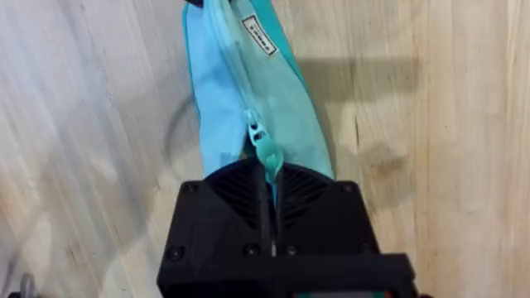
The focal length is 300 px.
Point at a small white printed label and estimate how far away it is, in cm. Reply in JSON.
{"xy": [251, 23], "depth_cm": 22.1}
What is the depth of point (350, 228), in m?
0.13
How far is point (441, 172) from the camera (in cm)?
30.0
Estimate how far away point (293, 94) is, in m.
0.22
